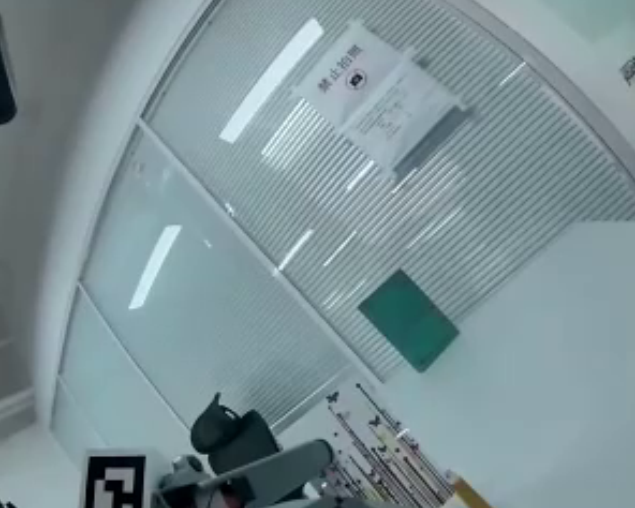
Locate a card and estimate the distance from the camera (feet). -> x=378, y=453, 0.7 feet
